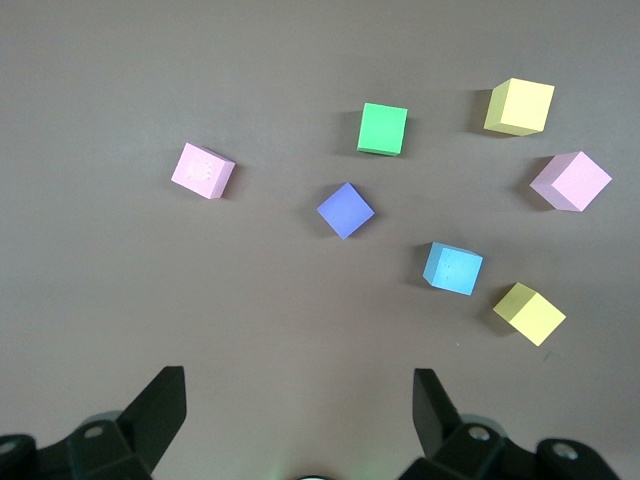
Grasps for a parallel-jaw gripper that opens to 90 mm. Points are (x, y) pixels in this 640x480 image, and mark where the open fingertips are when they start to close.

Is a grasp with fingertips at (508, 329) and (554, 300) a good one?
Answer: Yes

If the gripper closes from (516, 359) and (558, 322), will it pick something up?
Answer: No

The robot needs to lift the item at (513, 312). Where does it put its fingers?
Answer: [[500, 325], [550, 294]]

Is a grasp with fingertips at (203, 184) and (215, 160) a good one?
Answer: No

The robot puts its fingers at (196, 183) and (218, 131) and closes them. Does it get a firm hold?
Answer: No

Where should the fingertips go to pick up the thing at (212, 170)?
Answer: [[198, 196], [220, 148]]

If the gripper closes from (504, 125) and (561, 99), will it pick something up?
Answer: No

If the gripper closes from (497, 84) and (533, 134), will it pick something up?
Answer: Yes

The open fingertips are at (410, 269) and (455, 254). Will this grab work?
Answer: No

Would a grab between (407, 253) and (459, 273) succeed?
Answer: No

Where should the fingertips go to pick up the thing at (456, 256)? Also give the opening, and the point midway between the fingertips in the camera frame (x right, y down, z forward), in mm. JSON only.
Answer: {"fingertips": [[444, 290], [457, 242]], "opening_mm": 78, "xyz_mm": [197, 35, 598]}

